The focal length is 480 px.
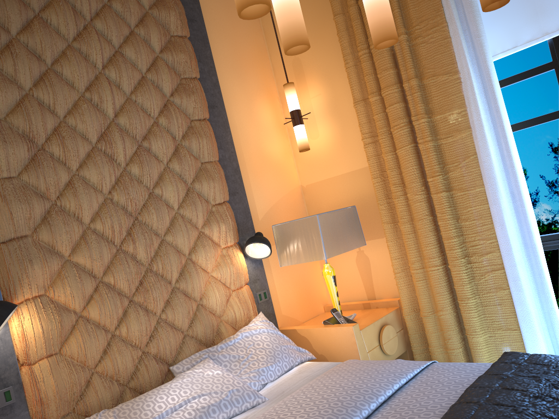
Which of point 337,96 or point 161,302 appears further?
point 337,96

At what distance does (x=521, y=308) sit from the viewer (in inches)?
114

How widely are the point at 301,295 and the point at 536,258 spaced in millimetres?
1687

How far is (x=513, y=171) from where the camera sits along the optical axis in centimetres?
287

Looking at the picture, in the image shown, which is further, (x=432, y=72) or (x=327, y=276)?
(x=327, y=276)

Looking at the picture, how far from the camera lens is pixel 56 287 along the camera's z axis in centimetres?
239

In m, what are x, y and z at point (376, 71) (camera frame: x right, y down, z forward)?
(0.65, -1.00, 3.27)

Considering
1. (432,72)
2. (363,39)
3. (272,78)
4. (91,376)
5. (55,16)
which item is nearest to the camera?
(91,376)

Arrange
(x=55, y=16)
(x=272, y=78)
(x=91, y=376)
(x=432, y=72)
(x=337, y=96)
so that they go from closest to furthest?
1. (x=91, y=376)
2. (x=55, y=16)
3. (x=432, y=72)
4. (x=337, y=96)
5. (x=272, y=78)

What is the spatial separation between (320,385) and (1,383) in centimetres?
146

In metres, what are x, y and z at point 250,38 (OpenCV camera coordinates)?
(-0.24, -1.48, 3.94)

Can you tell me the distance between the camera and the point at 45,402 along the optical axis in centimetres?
224

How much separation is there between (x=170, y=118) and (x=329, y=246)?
51.8 inches

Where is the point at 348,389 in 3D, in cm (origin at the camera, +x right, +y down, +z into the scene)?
(32, 78, 221)

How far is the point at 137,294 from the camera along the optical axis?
2.70 metres

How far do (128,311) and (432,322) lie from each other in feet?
6.38

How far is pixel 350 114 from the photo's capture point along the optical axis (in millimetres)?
3642

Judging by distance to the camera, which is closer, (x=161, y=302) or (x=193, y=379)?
(x=193, y=379)

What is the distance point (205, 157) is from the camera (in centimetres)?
325

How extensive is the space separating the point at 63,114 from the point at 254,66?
5.77ft

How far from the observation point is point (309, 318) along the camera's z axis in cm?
383

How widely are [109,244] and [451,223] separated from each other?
6.74 ft

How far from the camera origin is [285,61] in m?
3.97
